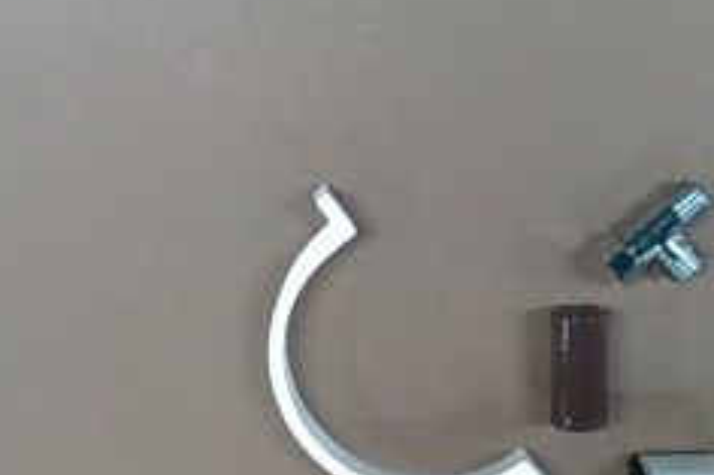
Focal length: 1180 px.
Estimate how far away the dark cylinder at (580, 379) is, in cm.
60.0
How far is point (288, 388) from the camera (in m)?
0.616
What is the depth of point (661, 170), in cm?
59.2
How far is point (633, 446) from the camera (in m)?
0.623
